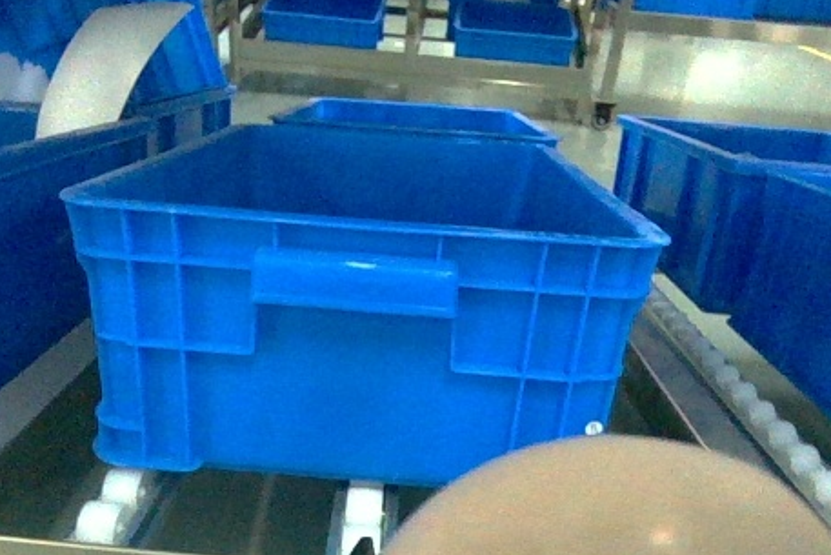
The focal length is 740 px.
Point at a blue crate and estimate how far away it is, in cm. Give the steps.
Pixel: (406, 317)
Endpoints: (91, 289), (631, 320)
Apparent size = sqrt((631 - 91)^2 + (320 - 289)^2) = 541 px
True size ≈ 29.0 cm
Depth = focal length * true size / apparent size = 740 * 29.0 / 541 = 39.7 cm
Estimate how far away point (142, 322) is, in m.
0.404
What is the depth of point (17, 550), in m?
0.351
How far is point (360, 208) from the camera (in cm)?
79.9
